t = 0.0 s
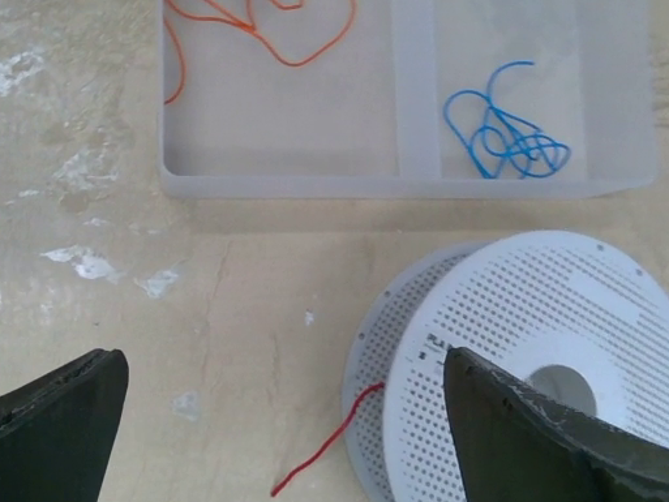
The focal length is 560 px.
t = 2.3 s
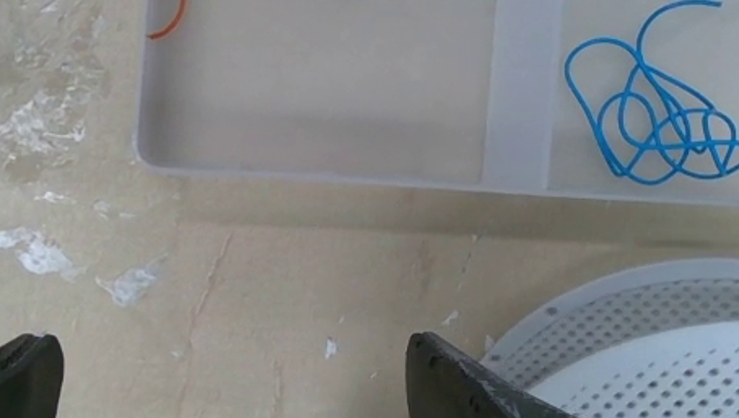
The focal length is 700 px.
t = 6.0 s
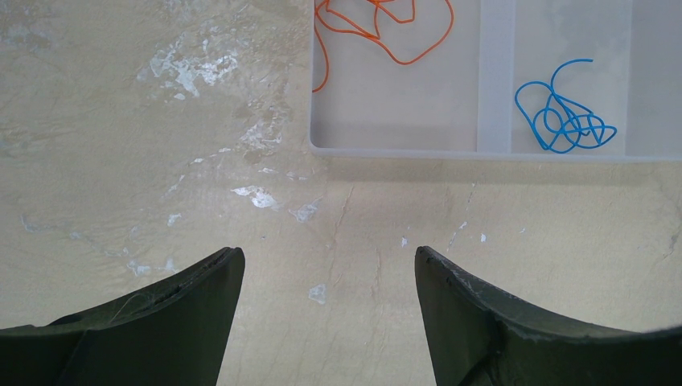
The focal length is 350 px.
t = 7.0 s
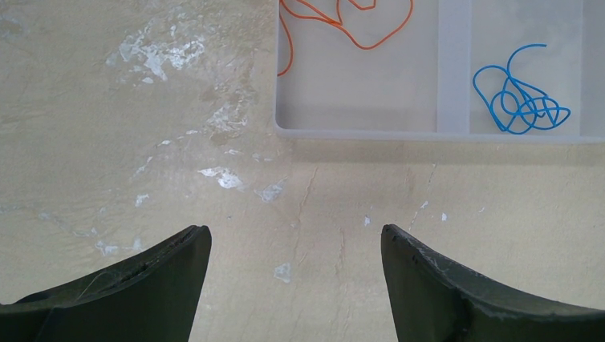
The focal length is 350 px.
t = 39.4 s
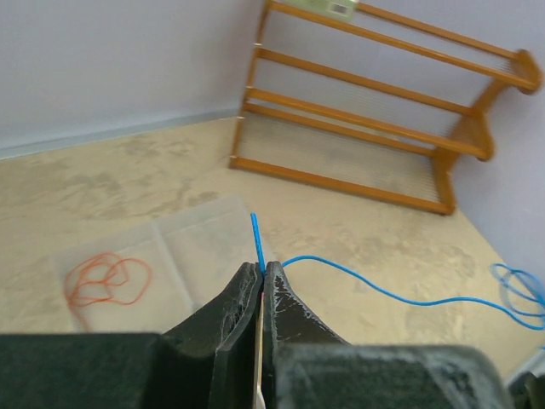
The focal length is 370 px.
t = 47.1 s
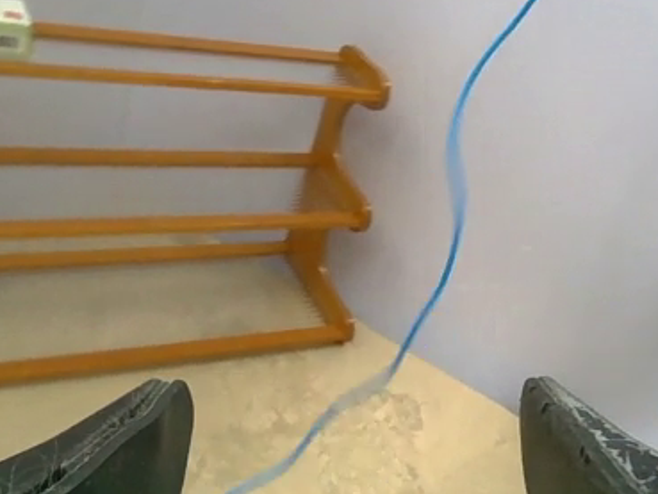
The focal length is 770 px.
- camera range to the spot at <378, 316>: 1.01 m
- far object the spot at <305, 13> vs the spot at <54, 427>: The spot at <305, 13>
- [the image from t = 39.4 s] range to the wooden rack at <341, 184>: 0.75 m
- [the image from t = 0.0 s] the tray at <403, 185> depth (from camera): 0.32 m
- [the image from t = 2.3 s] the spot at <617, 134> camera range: 0.32 m
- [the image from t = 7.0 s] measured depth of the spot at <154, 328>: 0.10 m
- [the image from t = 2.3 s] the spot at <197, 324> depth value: 0.28 m
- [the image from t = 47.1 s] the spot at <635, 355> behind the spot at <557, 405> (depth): 0.74 m
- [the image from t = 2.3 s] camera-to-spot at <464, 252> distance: 0.31 m
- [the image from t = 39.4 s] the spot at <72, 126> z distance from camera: 0.67 m
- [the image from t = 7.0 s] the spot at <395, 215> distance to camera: 0.30 m
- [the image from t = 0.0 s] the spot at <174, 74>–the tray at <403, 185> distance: 0.14 m
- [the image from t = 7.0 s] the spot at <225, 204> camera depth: 0.29 m
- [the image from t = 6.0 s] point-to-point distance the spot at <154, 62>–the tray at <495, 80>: 0.28 m
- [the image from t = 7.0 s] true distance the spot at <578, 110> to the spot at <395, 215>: 0.20 m
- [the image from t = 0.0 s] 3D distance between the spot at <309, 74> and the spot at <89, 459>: 0.27 m
